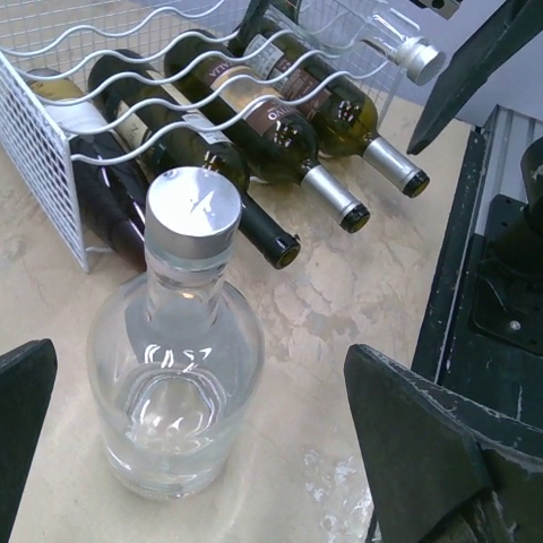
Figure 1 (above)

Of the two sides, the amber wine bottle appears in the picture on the left.
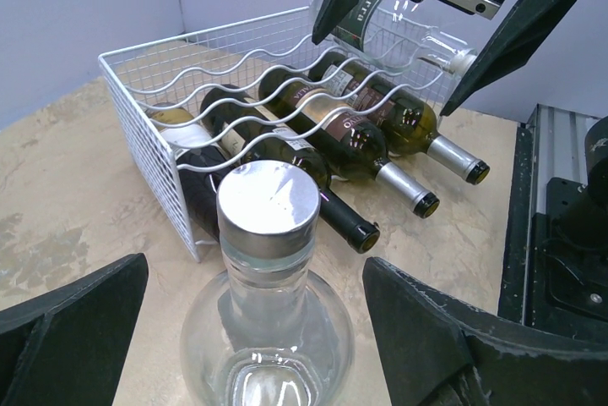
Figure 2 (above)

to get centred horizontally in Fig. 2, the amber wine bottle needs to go left.
